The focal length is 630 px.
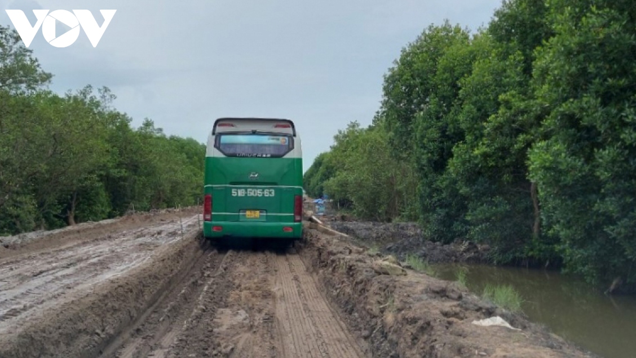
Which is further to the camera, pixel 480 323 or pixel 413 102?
pixel 413 102

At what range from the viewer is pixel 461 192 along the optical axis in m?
19.7

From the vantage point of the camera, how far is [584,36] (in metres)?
11.8

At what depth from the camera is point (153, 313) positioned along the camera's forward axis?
1027 cm

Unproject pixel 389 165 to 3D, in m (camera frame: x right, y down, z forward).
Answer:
(4.72, -0.89, 41.27)

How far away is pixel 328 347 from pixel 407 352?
1.33 meters

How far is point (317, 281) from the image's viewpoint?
45.8 feet

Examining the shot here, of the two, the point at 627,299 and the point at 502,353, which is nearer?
the point at 502,353

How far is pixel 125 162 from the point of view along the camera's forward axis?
50.8 m

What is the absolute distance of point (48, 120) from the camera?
111 ft

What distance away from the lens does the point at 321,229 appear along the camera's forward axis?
25.5 m

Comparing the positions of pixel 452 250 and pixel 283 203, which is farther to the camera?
pixel 452 250

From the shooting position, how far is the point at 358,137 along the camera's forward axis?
63658mm

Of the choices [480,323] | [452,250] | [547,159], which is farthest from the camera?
[452,250]

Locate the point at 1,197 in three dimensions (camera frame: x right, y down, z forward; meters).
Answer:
(-14.86, 0.87, 29.59)

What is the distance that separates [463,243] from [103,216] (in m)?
31.1

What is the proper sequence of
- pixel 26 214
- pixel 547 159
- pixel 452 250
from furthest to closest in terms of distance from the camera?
pixel 26 214, pixel 452 250, pixel 547 159

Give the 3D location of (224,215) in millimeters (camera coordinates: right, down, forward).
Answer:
(-2671, 1027, 17918)

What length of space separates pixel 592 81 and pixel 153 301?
911 centimetres

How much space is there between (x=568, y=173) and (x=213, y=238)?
11.3 metres

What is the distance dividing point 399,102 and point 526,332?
18.9 metres

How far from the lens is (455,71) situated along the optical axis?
866 inches

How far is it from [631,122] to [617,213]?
1.70 metres
